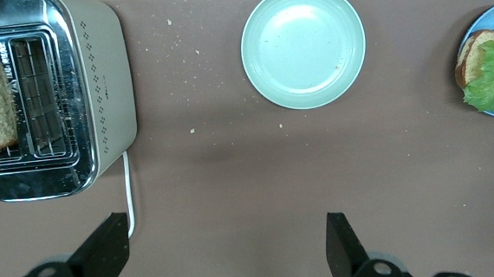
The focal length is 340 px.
1. In the camera view, which side of the toaster, left or right, faces away from the gripper?
Left.
2. To come at the toaster from its side facing the gripper, should you approach it from its left or right, in the camera's view?
Right.
